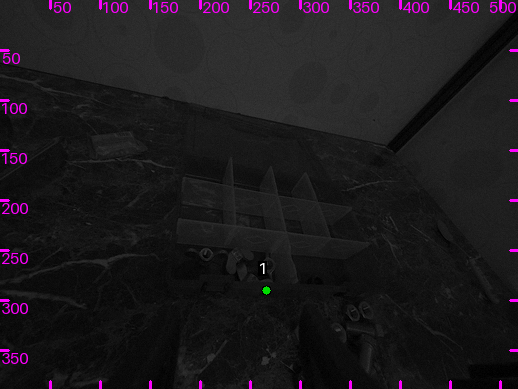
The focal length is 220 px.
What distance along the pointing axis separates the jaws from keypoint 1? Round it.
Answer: 13 centimetres
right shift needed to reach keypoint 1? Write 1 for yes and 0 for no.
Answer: 1
